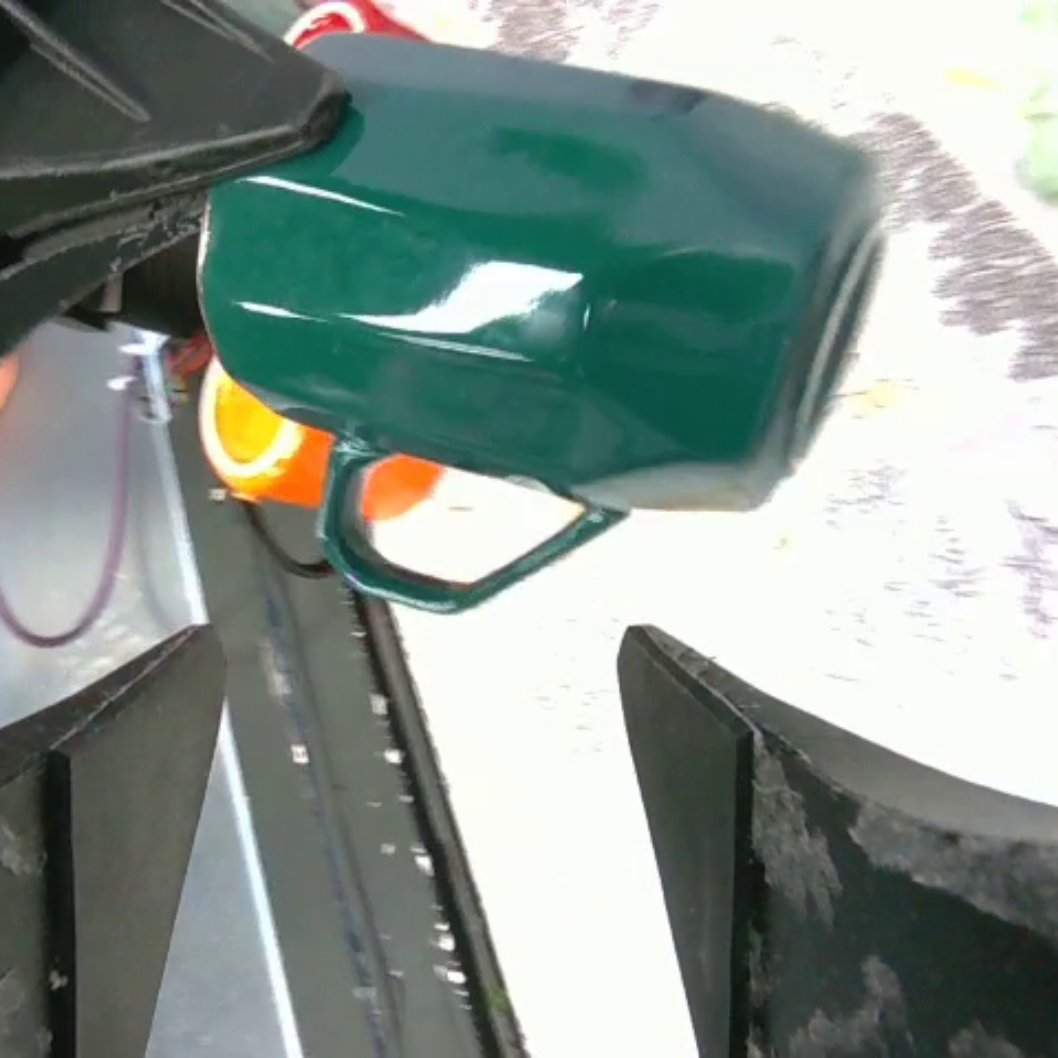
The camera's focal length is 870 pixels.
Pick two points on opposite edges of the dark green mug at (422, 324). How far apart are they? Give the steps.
True size ~ 11.6 cm
Edge pixels: (201, 286), (829, 395)
Size in pixels = sqrt((829 - 201)**2 + (395 - 286)**2) = 637 px
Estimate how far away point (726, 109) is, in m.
0.136
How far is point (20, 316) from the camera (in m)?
0.195
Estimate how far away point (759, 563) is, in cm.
30.4
